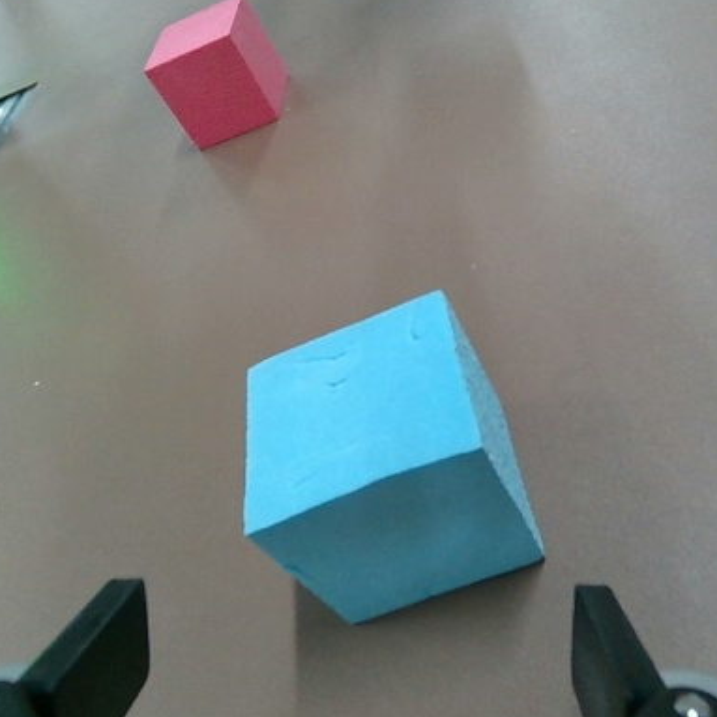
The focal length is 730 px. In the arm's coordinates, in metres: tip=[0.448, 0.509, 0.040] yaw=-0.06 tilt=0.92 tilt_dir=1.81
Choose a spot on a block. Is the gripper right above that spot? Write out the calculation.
Block: pixel (382, 491)
Where the gripper would land: (441, 666)
Error right in the image ≈ 0.008 m, ignoring height (the point only appears left of the landing spot because of the viewpoint)
Error up in the image ≈ 0.023 m
Image right, in the arm's axes = (cos(yaw), sin(yaw)) = (cos(-0.06), sin(-0.06)) = (0.998, -0.060)
Image up, in the arm's axes = (-sin(yaw), cos(yaw)) = (0.060, 0.998)
Move = error right × image right + error up × image up = 0.008 × (0.998, -0.060) + 0.023 × (0.060, 0.998) = (0.009, 0.022) m
New position = tip + move = (0.448, 0.509) + (0.009, 0.022) = (0.457, 0.531) m
Length of the move = √(0.009² + 0.022²) = 0.024 m
Lined up (within 0.02 m)? 0.024 ≥ 0.02, so no
